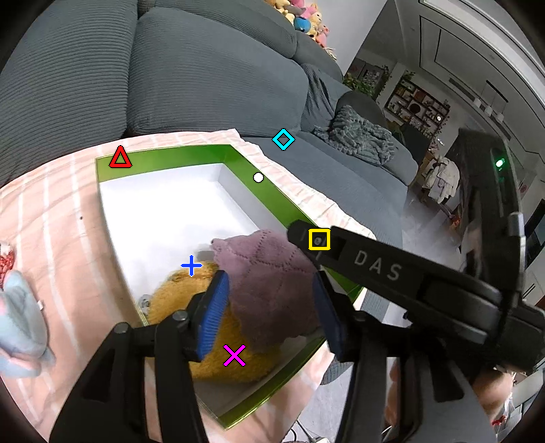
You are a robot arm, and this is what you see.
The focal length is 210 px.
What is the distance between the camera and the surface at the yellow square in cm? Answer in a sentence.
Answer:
The camera is 12.8 centimetres from the surface at the yellow square.
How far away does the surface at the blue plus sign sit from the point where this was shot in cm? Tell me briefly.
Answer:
Close to 18.3 centimetres.
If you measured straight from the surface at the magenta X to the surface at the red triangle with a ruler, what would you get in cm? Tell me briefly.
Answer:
approx 23.2 centimetres
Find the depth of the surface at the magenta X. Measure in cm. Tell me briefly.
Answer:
Close to 13.5 centimetres.
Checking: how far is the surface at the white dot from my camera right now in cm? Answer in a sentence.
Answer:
The camera is 27.6 centimetres from the surface at the white dot.
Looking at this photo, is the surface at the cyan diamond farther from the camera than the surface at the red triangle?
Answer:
Yes
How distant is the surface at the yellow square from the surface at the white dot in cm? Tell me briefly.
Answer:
Somewhere around 17.0 centimetres.
